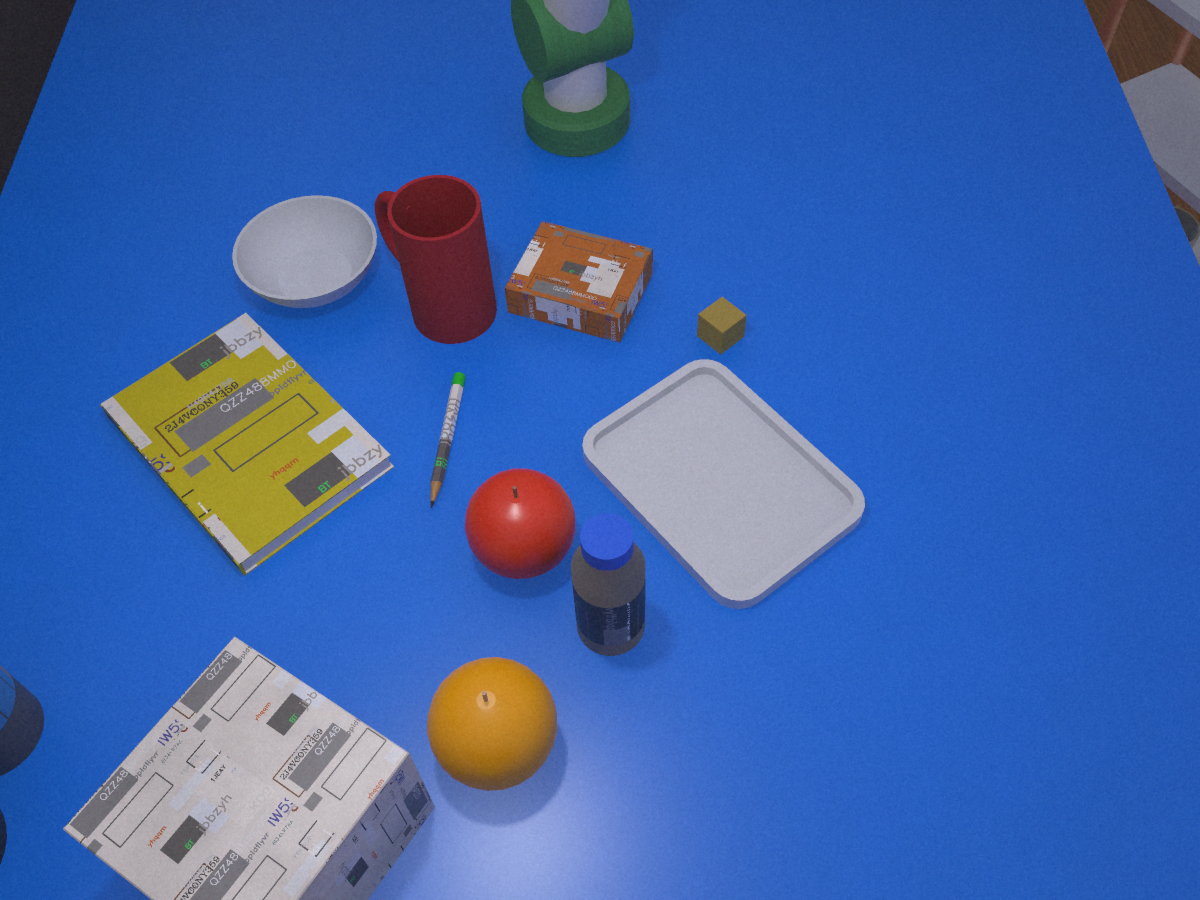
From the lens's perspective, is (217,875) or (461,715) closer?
(217,875)

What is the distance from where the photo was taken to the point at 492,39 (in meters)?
1.082

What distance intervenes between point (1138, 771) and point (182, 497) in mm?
630

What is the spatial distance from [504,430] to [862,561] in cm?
26.6

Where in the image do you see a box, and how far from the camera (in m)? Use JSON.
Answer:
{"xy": [579, 281], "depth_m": 0.865}

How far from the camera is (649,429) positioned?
81.8 cm

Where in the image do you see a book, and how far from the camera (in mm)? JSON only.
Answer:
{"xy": [247, 441], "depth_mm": 807}

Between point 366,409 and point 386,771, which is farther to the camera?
point 366,409

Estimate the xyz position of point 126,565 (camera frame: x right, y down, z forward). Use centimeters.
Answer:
(-31.8, 7.8, 77.0)

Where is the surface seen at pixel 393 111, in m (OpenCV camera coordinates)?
(-0.185, -0.303, 1.027)

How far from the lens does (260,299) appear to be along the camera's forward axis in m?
0.903

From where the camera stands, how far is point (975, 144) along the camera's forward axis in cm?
98.1

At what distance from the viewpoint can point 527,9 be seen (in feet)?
2.932

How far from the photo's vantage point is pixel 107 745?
2.295ft

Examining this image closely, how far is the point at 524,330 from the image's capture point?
877 millimetres

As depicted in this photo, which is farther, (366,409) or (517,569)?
(366,409)

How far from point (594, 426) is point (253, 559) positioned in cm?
24.8

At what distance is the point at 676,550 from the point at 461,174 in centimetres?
41.2

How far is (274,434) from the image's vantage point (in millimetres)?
809
